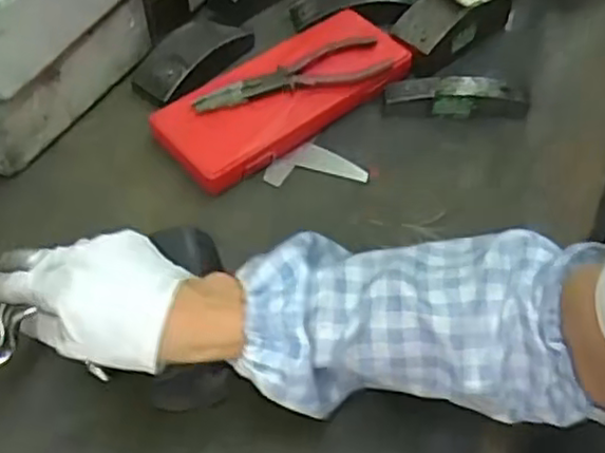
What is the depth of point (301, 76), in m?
0.657
